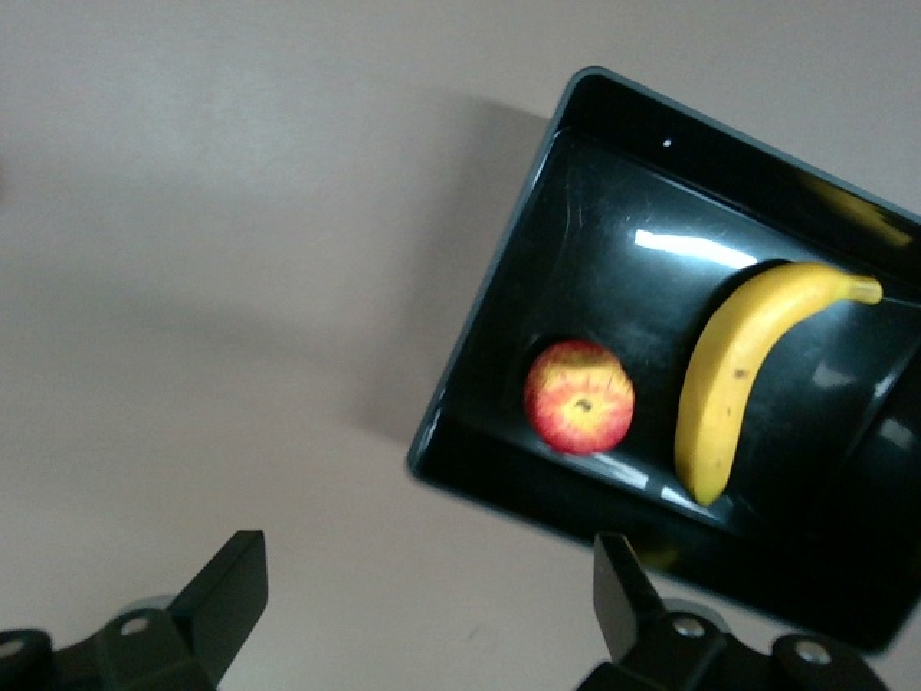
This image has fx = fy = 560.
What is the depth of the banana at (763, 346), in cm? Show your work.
Physical size ≈ 16.1 cm
Opposite edges: (675, 454), (830, 266)
Size in the image = √((830 − 675)² + (454 − 266)²) = 244 px
Distance = focal length × physical size / size in the image = 560 × 16.1 / 244 = 37.0 cm
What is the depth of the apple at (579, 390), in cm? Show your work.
Physical size ≈ 7.4 cm
Opposite edges: (579, 340), (579, 454)
Size in the image = 454 − 340 = 114 px
Distance = focal length × physical size / size in the image = 560 × 7.4 / 114 = 36.4 cm
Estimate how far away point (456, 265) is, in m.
0.394
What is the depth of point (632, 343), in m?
0.402
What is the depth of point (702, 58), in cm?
35.9
